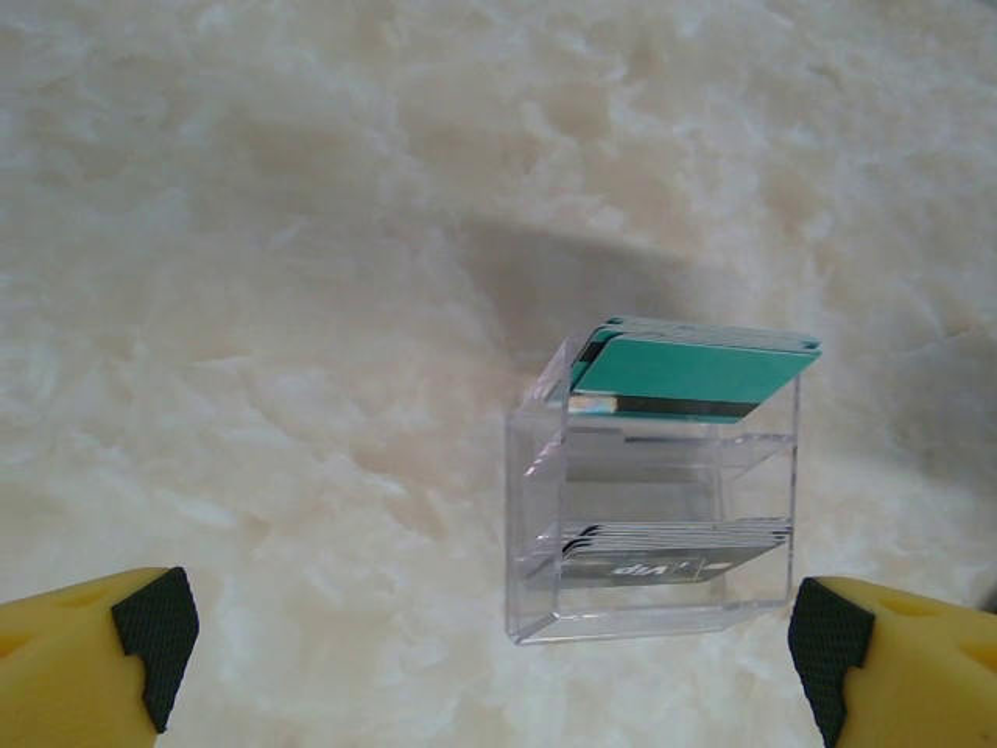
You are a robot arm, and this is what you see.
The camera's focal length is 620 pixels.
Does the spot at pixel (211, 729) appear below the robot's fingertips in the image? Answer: Yes.
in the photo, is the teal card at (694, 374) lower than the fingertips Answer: No.
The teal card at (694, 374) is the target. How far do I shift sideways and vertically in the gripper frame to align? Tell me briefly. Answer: Move 7.5 centimetres right and 2.7 centimetres down.
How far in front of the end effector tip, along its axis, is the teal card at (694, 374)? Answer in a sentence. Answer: For the fingertips to be even with the teal card at (694, 374), the arm must advance 13.9 centimetres.
